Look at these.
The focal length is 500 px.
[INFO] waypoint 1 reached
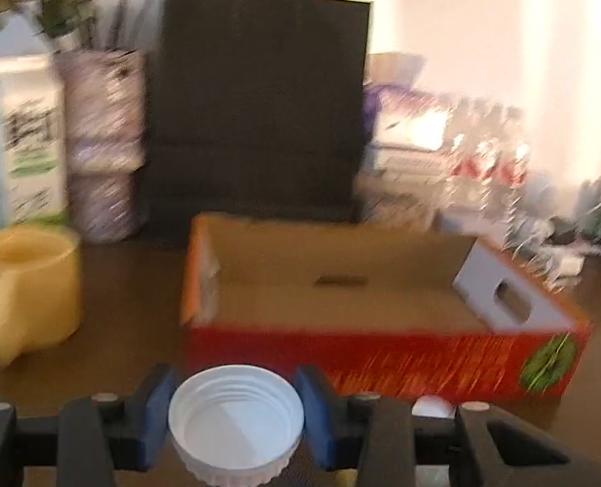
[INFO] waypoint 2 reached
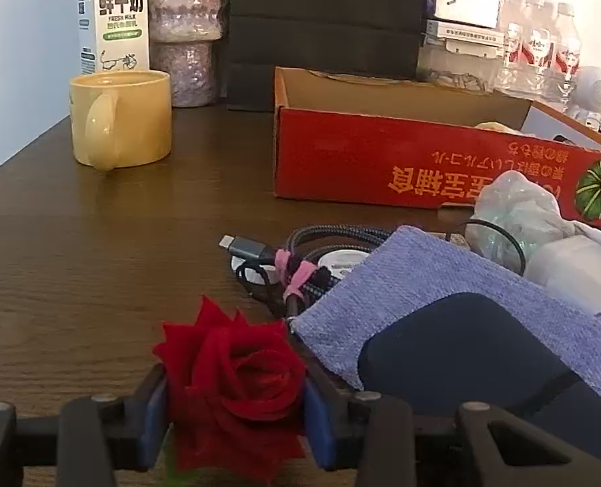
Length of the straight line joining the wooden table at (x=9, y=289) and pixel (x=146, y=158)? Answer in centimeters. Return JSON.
{"value_cm": 21.6}

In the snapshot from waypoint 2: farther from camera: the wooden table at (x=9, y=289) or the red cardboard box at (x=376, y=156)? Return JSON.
{"value": "red cardboard box"}

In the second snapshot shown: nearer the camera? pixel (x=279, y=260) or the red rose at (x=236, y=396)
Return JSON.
{"value": "red rose at (x=236, y=396)"}

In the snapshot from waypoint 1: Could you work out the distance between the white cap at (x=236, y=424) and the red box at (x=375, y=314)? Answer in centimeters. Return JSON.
{"value_cm": 39.5}

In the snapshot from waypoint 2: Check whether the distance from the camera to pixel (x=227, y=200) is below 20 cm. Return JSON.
{"value": false}

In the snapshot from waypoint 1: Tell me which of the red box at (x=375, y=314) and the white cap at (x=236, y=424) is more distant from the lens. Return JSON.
{"value": "red box"}

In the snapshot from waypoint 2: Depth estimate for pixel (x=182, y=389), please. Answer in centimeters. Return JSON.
{"value_cm": 12.5}

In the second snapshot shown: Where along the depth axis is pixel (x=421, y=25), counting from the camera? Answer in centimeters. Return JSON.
{"value_cm": 61.0}

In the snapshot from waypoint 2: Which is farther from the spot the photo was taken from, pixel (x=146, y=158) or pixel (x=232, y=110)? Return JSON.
{"value": "pixel (x=232, y=110)"}

